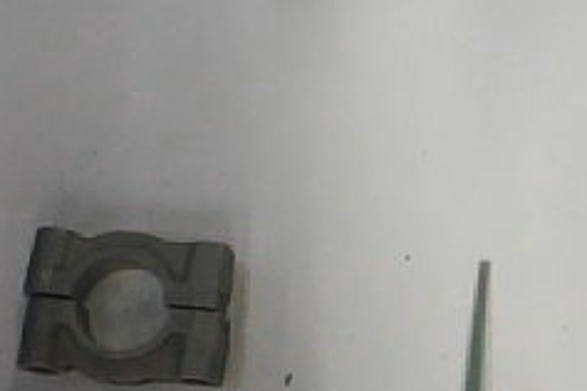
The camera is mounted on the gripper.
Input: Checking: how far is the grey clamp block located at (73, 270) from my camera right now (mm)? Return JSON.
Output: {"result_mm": 321}
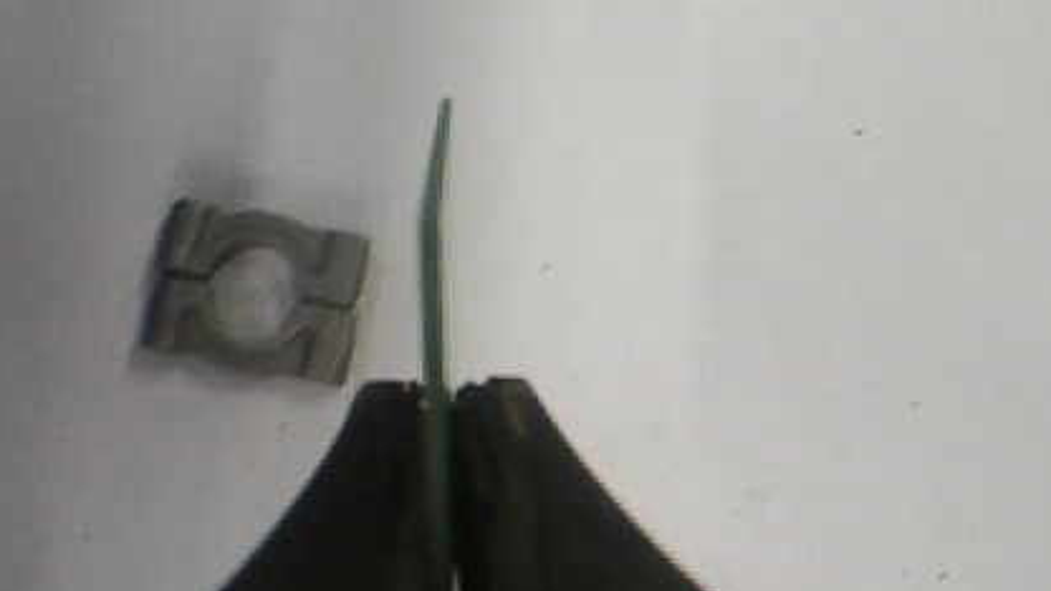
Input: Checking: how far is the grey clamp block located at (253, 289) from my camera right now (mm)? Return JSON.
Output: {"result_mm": 320}
